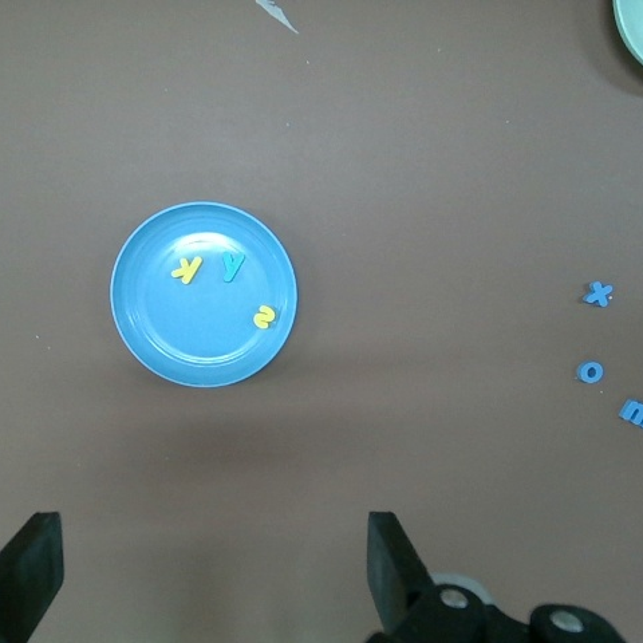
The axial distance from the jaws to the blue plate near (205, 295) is 0.410 metres.
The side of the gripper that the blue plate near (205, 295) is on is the left.
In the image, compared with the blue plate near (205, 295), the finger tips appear lower.
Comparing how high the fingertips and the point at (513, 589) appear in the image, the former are higher.
